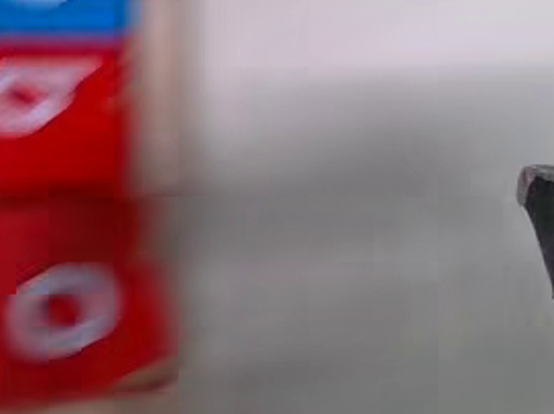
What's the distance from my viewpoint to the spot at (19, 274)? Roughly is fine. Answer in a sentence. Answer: Along the camera's viewing axis, the spot at (19, 274) is 13 centimetres out.
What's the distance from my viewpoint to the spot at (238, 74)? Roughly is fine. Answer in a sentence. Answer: Along the camera's viewing axis, the spot at (238, 74) is 16 centimetres out.
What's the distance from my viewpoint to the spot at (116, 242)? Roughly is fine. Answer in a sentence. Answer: Along the camera's viewing axis, the spot at (116, 242) is 13 centimetres out.
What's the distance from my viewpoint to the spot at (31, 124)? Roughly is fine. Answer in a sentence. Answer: Along the camera's viewing axis, the spot at (31, 124) is 14 centimetres out.
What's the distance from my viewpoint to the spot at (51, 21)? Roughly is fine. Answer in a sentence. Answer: Along the camera's viewing axis, the spot at (51, 21) is 15 centimetres out.
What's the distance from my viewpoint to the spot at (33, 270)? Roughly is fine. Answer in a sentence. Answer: Along the camera's viewing axis, the spot at (33, 270) is 13 centimetres out.
